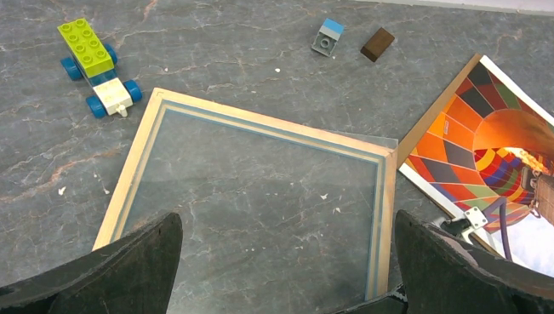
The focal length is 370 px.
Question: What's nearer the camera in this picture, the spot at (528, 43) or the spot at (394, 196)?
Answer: The spot at (394, 196)

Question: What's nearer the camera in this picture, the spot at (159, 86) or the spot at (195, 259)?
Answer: The spot at (195, 259)

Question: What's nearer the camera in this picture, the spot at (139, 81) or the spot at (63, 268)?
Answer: The spot at (63, 268)

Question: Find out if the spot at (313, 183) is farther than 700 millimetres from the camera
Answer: No

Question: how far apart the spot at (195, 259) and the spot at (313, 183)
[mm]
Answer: 178 millimetres

